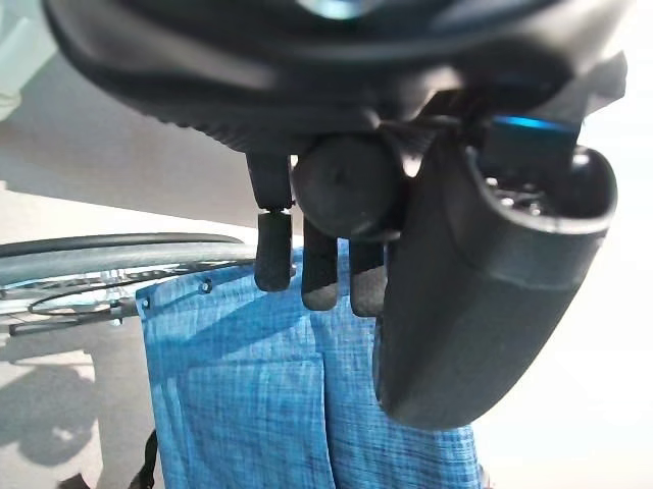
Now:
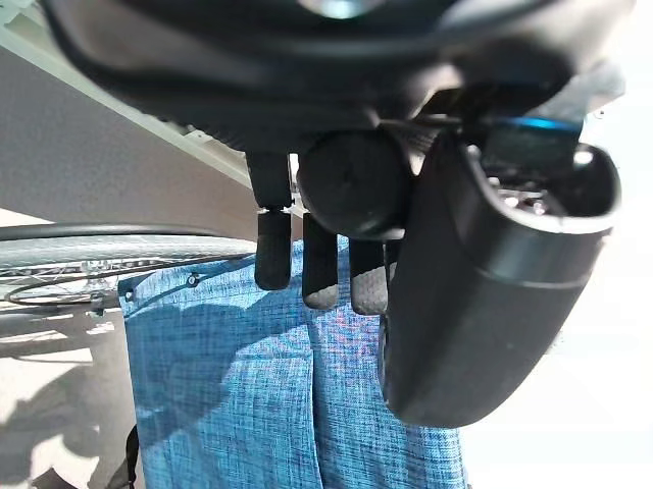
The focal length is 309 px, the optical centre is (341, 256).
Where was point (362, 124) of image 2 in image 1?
on the gripper
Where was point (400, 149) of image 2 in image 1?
on the gripper
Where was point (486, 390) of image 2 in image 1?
on the gripper
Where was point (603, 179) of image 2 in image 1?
on the gripper
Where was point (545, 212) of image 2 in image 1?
on the gripper
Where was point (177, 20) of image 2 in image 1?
on the gripper
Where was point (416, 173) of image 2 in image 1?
on the gripper
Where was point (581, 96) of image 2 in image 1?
on the gripper
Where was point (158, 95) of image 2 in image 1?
on the gripper
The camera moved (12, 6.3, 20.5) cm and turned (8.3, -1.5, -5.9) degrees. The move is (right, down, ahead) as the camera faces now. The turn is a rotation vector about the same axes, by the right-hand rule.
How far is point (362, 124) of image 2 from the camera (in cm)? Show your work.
Same point in image 1: it moves with the camera, so can't triangulate
Estimated depth ≈ 6.3 cm
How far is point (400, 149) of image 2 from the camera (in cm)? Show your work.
Same point in image 1: it moves with the camera, so can't triangulate
Estimated depth ≈ 6.9 cm
